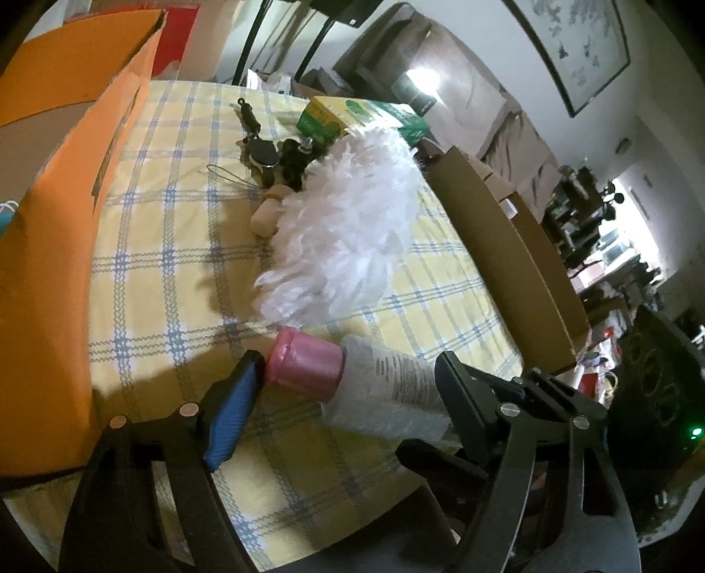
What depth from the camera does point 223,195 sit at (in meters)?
0.162

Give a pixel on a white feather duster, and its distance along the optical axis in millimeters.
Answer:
[348, 221], 118 millimeters

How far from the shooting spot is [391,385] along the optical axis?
111 mm

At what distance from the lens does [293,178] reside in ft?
0.631

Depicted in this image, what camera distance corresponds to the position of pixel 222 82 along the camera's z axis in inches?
28.90

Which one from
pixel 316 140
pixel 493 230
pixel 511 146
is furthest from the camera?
pixel 511 146

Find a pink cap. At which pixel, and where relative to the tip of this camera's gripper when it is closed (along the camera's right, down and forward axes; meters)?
(309, 368), offset (-0.016, -0.001, -0.028)

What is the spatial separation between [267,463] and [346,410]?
0.154 feet

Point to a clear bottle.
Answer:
(388, 384)

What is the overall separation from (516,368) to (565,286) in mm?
294

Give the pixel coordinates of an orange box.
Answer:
(53, 265)

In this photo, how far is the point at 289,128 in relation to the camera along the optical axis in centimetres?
24.1

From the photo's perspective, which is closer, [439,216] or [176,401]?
[176,401]

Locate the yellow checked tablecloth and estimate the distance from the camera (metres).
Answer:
(176, 273), 0.123 metres

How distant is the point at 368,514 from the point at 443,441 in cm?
5.8

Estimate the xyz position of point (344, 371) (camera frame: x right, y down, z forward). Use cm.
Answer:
(-0.2, 3.6, 10.7)

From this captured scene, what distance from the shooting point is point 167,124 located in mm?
161

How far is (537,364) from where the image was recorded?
0.249m

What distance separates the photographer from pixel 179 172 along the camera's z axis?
15.0 cm

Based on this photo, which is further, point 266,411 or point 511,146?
point 511,146

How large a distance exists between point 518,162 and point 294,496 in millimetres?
1683

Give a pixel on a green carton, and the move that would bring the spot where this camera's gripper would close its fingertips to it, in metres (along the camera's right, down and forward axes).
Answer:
(353, 119), offset (0.003, -0.192, 0.096)

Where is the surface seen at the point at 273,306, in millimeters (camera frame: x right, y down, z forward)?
(-32, 10, 112)
